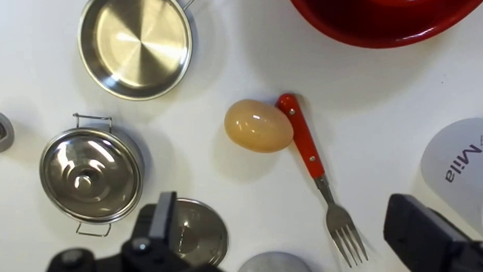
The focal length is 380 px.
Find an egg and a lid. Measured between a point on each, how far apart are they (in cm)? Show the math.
Egg: at (257, 125), depth ~ 32.1 cm
Lid: at (90, 170), depth ~ 34.8 cm
Difference in the image plane ~ 15.3 cm
Depth difference = 34.8 - 32.1 = 2.7 cm
Straight-line distance = sqrt(difference in the image plane**2 + depth difference**2) = sqrt(15.3**2 + 2.7**2) = 15.5 cm
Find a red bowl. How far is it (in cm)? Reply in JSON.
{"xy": [366, 24], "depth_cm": 27.4}
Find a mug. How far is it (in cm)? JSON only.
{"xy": [482, 154], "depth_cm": 28.9}
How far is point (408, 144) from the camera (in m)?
0.36
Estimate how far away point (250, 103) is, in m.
0.33
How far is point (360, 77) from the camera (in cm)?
33.8
